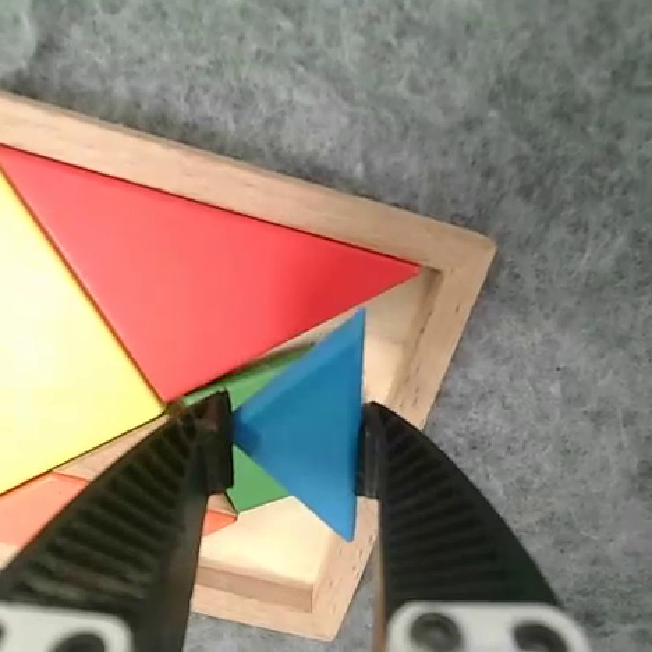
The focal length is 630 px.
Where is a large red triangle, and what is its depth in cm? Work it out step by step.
Position in the image: (191, 276)
Opposite edges: (153, 387), (205, 203)
Size in the image = √((205 − 153)² + (387 − 203)²) = 191 px
True size ≈ 4.8 cm
Distance = focal length × true size ÷ size in the image = 630 × 4.8 ÷ 191 = 15.8 cm
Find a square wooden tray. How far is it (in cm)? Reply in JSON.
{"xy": [208, 166], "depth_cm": 14.0}
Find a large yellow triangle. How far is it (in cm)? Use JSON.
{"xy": [38, 360], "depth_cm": 15.7}
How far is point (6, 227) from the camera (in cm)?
14.7
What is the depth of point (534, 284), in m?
0.155
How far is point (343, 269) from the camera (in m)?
0.148
